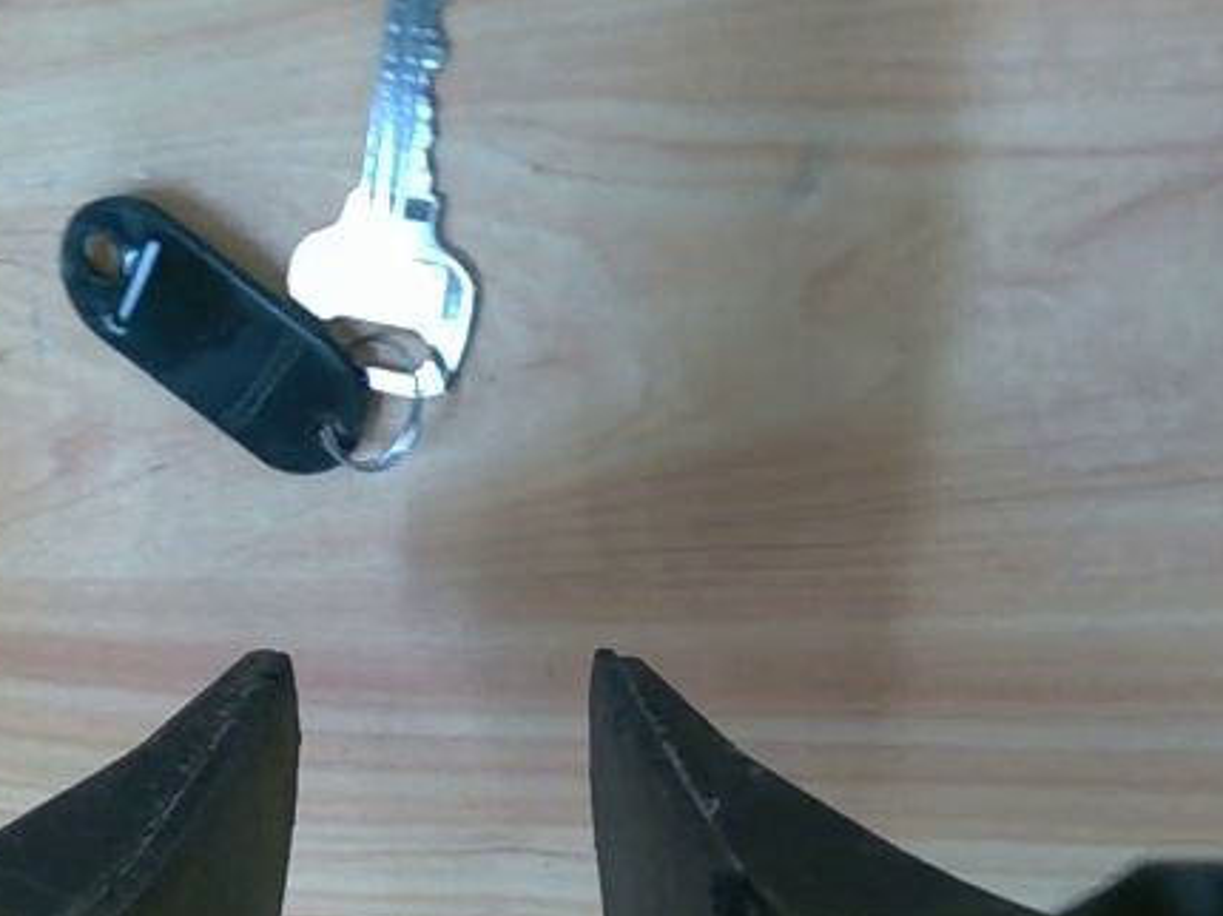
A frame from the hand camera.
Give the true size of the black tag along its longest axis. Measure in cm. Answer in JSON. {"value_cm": 4.7}
